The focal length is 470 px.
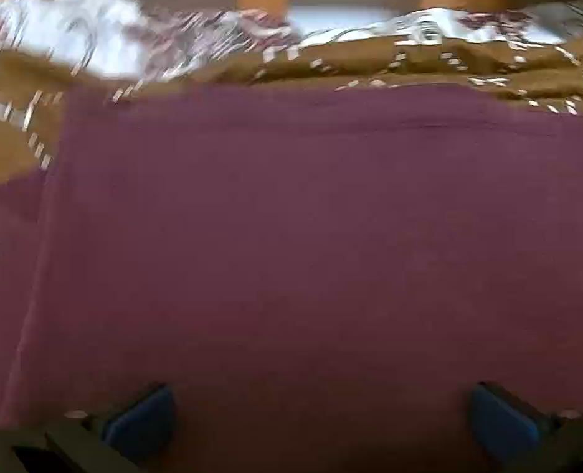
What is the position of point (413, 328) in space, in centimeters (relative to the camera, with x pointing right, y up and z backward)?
(4.9, -3.7, -18.0)

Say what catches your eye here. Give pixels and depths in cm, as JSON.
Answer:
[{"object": "maroon garment", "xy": [349, 242], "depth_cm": 20.8}, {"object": "white floral sheet", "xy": [100, 30], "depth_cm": 33.6}]

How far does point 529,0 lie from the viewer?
0.428 m

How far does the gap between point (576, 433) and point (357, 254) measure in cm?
13.6

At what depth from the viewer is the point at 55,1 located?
1.067ft

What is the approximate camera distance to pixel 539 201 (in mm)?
225

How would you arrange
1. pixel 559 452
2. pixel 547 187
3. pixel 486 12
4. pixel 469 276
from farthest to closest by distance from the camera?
pixel 486 12
pixel 547 187
pixel 469 276
pixel 559 452

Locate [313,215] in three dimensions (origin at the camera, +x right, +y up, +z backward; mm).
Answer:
(10, 10, -217)

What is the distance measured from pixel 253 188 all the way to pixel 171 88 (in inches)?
5.13

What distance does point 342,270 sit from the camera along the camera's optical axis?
0.199 m

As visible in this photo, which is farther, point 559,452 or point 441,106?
point 441,106

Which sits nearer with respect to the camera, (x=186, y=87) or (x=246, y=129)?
(x=246, y=129)

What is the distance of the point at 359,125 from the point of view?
25.4cm

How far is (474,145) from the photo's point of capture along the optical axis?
0.247 meters

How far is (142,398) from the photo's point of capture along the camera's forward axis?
117mm

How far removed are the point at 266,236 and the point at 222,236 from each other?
2.0 cm

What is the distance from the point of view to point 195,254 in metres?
0.204

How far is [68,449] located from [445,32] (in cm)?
44.1
